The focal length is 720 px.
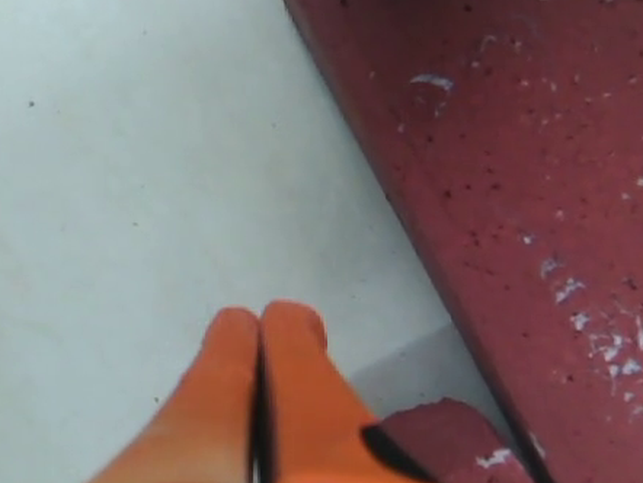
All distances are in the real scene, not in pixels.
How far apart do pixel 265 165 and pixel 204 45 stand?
3.8 cm

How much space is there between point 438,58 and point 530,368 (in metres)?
0.070

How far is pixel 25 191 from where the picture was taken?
203mm

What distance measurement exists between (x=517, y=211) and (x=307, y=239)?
0.066 m

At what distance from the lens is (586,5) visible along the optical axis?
0.504 ft

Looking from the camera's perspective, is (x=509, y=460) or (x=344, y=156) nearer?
(x=509, y=460)

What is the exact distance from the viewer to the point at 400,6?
0.152 m

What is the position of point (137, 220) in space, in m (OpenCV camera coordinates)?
(-0.053, -0.006, 0.204)

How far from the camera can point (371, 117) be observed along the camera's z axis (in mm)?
155

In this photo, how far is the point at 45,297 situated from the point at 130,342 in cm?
2.8

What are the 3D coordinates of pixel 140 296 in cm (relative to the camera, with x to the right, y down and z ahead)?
(-5.2, 1.6, 20.7)

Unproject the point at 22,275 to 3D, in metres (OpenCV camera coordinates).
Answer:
(-0.087, 0.010, 0.206)

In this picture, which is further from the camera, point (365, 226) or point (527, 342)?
point (365, 226)

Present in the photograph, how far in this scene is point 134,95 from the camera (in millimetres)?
200

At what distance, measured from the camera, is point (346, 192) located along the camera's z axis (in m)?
0.204

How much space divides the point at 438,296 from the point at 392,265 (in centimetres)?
1.6

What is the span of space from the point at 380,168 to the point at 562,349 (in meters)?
0.055

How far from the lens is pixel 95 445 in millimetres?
212

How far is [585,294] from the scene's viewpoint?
0.163 meters

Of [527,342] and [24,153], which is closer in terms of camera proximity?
[527,342]

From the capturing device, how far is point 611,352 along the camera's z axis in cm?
16.5
